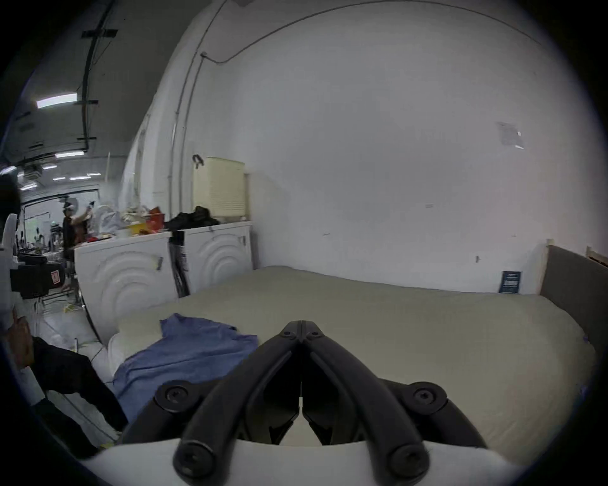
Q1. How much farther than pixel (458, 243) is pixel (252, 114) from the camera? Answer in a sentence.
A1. How much farther pixel (252, 114) is than pixel (458, 243) from the camera: 57cm.

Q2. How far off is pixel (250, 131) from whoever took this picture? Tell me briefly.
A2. The z-distance from the camera to pixel (250, 131) is 138cm.

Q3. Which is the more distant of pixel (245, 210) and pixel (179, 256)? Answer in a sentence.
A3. Of pixel (245, 210) and pixel (179, 256), the more distant from the viewpoint is pixel (245, 210).

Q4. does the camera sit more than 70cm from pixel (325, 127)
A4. yes

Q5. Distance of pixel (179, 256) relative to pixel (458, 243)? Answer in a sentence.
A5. The vector from pixel (458, 243) to pixel (179, 256) has a length of 163cm.

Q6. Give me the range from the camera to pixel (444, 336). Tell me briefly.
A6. By my estimate, pixel (444, 336) is 44cm from the camera.

